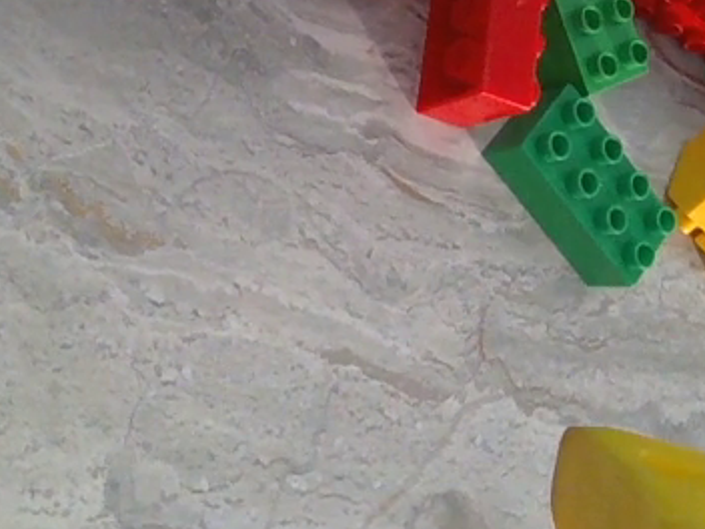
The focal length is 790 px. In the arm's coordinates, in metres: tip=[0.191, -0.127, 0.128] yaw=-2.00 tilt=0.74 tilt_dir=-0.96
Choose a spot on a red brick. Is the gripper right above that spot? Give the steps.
Red brick: at (485, 9)
Spot straight below the gripper: (65, 390)
Gap right in the image ≈ 0.112 m
Gap up in the image ≈ 0.108 m
Image right, in the arm's axes = (cos(yaw), sin(yaw)) = (cos(-2.00), sin(-2.00)) = (-0.416, -0.909)
Image up, in the arm's axes = (-sin(yaw), cos(yaw)) = (0.909, -0.416)
Move = gap right · image right + gap up · image up = 0.112 · (-0.416, -0.909) + 0.108 · (0.909, -0.416) = (0.052, -0.147) m
Target = tip + move = (0.191, -0.127) + (0.052, -0.147) = (0.243, -0.274) m
Length of the move = √(0.052² + (-0.147)²) = 0.156 m
Lined up (within 0.02 m)? 0.156 ≥ 0.02, so no
